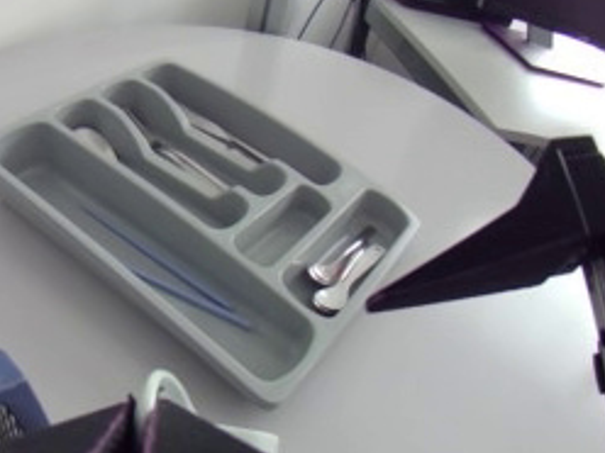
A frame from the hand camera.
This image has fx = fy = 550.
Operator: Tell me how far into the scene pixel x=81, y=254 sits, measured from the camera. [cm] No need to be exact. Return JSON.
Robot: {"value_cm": 44}
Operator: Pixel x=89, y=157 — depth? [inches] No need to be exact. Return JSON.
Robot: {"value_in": 19}
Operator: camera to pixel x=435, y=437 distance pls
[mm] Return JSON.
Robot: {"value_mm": 427}
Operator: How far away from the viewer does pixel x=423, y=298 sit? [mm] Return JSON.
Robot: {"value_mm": 176}
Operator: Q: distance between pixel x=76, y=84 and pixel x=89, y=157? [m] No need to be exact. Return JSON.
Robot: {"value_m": 0.24}
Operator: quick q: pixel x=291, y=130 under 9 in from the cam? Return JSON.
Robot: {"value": false}
